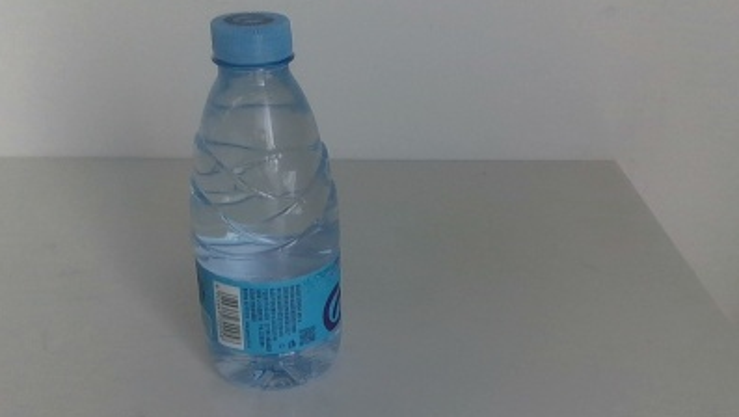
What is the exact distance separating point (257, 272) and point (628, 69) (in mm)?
399

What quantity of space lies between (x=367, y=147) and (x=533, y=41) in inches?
5.85

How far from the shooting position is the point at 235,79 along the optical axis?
0.34 meters

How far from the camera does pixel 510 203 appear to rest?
1.981 feet

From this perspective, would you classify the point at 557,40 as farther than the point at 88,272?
Yes

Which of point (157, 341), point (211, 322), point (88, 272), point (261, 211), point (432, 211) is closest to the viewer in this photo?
point (261, 211)

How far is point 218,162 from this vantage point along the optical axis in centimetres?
35.2

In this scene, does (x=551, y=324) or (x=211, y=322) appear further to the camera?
(x=551, y=324)

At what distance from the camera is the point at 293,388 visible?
408 mm

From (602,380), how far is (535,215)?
0.619 feet

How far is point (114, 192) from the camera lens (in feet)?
1.98

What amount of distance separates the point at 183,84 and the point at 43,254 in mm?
176

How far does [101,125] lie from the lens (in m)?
0.65

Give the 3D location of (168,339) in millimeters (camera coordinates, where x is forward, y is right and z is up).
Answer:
(443, -106, -69)

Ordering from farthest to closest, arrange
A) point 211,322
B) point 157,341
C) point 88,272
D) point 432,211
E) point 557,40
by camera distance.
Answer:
1. point 557,40
2. point 432,211
3. point 88,272
4. point 157,341
5. point 211,322

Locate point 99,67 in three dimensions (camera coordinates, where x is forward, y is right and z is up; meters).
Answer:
(0.625, -0.197, 0.102)

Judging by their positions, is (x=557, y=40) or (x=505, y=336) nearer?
(x=505, y=336)

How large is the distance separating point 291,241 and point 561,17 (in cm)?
35.1

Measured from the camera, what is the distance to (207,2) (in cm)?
60.8

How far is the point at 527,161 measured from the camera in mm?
678

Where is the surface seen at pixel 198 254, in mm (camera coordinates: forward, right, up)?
(370, -75, -20)

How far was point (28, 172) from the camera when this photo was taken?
62.6 cm

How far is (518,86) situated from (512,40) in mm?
37
